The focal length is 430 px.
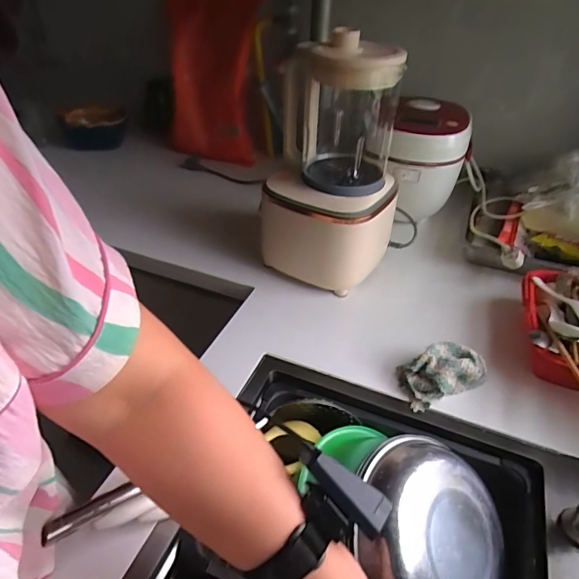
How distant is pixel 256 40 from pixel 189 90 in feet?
0.966

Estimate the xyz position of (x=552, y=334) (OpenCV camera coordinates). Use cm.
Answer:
(35.6, 6.1, 58.3)

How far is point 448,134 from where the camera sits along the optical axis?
800mm

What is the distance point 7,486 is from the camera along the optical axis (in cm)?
24.9

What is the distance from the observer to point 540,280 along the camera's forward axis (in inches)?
27.02

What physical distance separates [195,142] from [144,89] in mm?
291

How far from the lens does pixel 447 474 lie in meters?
0.465

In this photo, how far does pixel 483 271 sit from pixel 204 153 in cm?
86.4

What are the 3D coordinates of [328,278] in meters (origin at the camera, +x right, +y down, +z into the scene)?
(0.068, -0.019, 0.752)

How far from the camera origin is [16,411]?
0.734ft

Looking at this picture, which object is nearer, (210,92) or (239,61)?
(239,61)

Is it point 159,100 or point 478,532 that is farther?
point 159,100

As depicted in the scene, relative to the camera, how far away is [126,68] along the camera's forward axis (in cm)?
141.6

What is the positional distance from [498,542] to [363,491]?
0.276 meters

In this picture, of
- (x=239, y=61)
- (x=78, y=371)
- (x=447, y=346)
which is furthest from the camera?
(x=239, y=61)

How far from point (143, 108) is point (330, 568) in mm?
1463

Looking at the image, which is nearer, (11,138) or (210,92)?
(11,138)

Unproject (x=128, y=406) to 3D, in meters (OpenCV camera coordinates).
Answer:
(-0.105, 0.076, 0.282)

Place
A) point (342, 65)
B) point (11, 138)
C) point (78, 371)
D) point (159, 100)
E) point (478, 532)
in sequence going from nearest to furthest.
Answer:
point (11, 138) < point (78, 371) < point (478, 532) < point (342, 65) < point (159, 100)

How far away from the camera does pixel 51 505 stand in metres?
0.400

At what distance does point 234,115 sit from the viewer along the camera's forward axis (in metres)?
1.193

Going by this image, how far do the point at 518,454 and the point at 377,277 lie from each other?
368 millimetres

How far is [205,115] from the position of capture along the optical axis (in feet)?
4.089
